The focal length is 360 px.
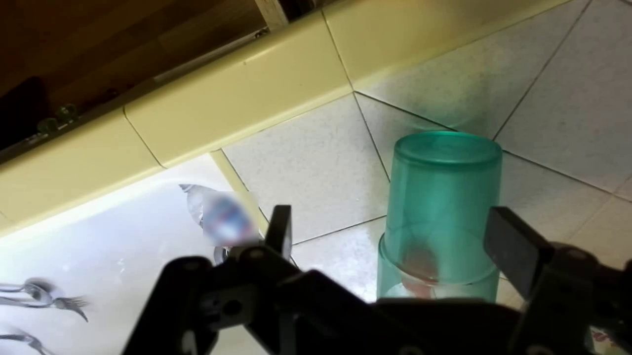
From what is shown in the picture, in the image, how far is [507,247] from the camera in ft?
0.463

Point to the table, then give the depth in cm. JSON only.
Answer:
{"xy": [316, 162], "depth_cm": 27.9}

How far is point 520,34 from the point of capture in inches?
8.86

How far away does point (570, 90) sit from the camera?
24.1cm

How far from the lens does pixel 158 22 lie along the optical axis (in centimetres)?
109.2

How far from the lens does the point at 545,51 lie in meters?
0.229

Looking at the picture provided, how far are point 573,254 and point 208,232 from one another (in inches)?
17.28

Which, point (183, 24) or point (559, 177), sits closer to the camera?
point (559, 177)

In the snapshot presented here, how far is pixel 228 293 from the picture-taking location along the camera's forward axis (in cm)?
11.2

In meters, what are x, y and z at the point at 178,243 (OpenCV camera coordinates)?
(-0.206, 0.095, 0.533)

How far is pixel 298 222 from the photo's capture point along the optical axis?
310mm

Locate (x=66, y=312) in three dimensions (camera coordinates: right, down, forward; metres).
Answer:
(-0.443, 0.235, 0.637)

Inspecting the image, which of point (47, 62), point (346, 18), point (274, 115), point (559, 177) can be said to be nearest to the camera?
point (346, 18)

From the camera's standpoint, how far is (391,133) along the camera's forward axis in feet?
0.865

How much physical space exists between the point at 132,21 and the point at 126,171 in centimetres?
102.8

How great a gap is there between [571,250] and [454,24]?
15.8 cm

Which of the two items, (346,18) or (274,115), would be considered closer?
(346,18)

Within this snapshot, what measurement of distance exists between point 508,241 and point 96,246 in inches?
22.66
